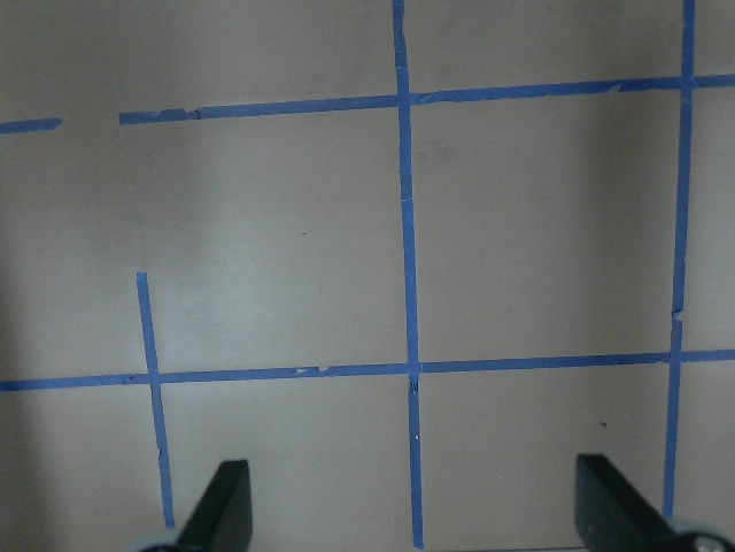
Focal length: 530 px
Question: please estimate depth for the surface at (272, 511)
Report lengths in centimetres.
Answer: Approximately 52.7cm

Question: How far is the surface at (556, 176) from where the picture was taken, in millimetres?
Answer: Approximately 464mm

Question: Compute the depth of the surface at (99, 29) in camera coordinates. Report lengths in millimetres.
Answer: Approximately 457mm

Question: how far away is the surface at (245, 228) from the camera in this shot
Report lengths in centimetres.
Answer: Approximately 48.2cm

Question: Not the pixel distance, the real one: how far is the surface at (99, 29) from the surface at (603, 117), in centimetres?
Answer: Approximately 43.9cm

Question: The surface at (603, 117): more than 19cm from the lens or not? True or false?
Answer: True

